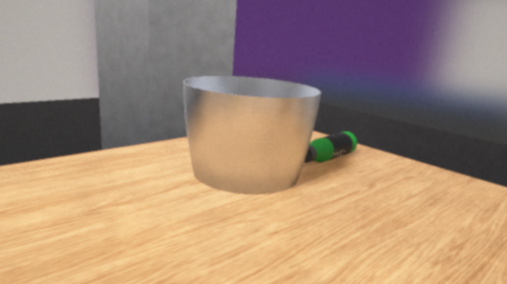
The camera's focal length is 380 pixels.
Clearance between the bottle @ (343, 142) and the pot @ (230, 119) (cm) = 2.0 cm
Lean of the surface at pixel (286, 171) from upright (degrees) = 10 degrees
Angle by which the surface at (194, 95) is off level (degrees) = 88 degrees
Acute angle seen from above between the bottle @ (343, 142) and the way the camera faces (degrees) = 43 degrees
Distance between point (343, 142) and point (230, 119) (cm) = 29.1 cm
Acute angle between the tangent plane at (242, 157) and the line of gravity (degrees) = 9 degrees
